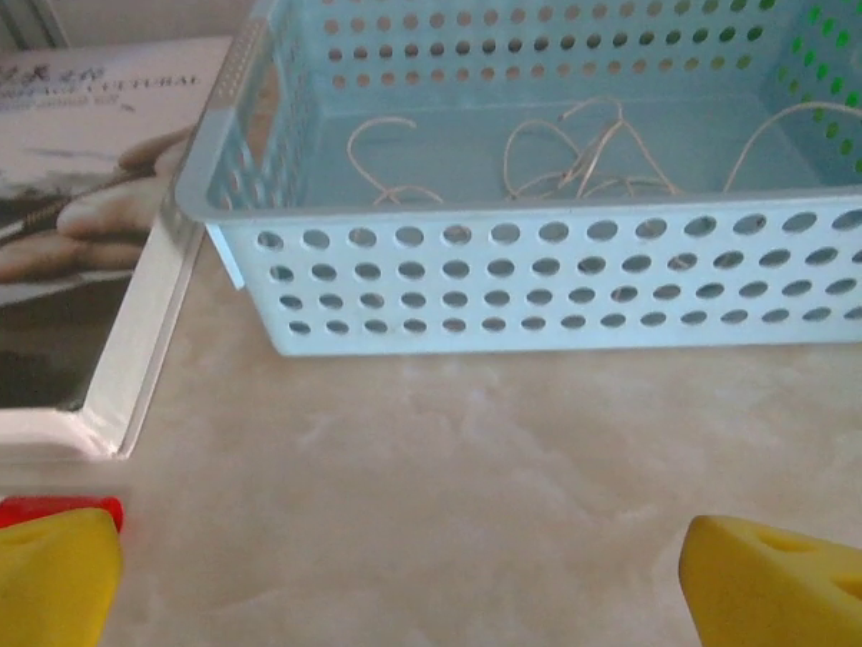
Right now, the blue basket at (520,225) is 10.7 cm from the gripper tips.
